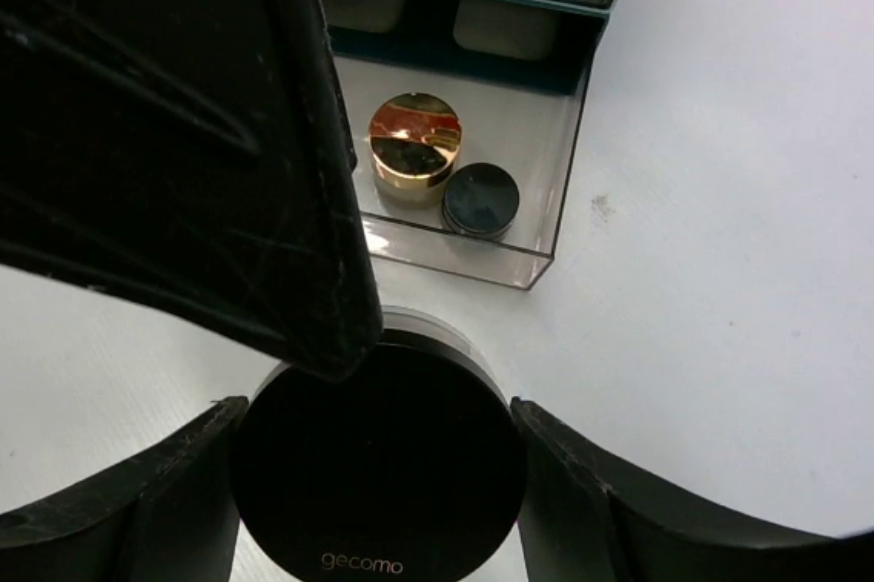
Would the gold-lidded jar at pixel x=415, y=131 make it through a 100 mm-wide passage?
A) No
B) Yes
B
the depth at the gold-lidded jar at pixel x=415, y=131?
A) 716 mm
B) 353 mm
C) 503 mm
B
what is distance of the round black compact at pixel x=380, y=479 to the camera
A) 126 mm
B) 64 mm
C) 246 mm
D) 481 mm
A
